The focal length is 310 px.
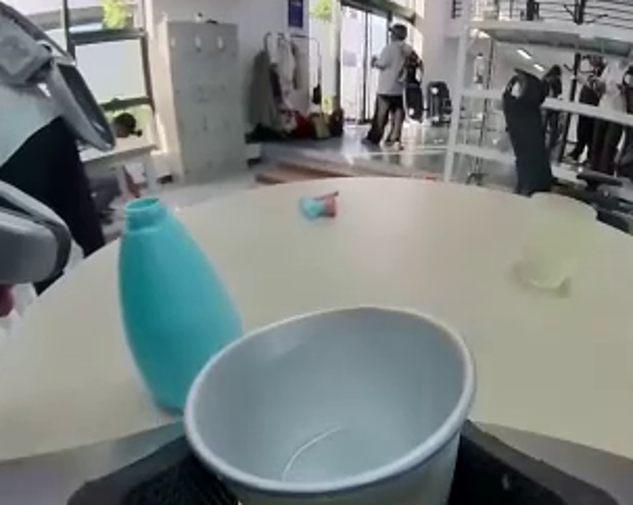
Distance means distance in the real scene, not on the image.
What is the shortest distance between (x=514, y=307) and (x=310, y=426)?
28.9cm

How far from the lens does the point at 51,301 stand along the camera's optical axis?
0.327 metres

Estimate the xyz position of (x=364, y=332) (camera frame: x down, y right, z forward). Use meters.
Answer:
(0.025, 0.015, 0.096)

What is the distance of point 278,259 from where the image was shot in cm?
40.2

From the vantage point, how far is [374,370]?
0.311ft

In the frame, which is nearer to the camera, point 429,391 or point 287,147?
point 429,391

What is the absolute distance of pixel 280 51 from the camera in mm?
3892

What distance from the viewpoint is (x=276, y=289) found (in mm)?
341

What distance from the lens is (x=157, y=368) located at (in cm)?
18.2

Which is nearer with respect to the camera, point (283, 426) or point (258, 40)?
point (283, 426)

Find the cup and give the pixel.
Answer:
(331,437)

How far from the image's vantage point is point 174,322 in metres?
0.173

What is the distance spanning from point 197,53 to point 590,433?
13.213 ft

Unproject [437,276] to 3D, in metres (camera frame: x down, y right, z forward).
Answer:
(0.028, 0.142, 0.353)

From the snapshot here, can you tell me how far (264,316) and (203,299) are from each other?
0.413 ft

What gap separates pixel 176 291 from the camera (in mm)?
171

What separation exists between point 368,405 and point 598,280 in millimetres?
427

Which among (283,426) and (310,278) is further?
(310,278)
